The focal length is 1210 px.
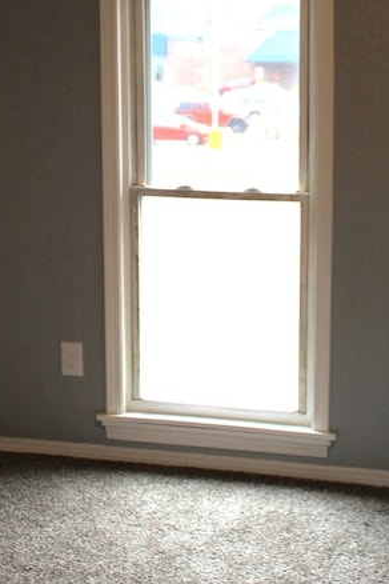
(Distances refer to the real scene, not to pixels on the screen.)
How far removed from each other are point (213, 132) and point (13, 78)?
69 centimetres

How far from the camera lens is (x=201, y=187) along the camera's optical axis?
4.01m

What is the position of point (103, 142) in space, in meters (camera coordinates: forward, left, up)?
(3.95, 0.30, 0.49)

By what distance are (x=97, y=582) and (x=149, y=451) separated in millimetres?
847

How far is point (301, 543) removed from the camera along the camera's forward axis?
11.8 feet

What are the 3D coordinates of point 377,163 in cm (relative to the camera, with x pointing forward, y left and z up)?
(377, -57, 40)

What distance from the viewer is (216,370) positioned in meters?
4.15

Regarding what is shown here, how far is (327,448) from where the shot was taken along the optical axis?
4014 mm

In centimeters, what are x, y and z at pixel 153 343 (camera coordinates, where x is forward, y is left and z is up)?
(418, 14, -18)

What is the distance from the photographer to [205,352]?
414cm

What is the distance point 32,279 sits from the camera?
13.6 ft

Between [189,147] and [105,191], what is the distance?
1.03 feet

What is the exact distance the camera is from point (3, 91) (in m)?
4.00

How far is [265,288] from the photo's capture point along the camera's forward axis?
159 inches

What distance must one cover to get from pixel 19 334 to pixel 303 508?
1.14 m

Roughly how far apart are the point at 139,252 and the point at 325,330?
684 mm

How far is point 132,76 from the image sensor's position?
3944 mm

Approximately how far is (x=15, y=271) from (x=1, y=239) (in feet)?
0.39
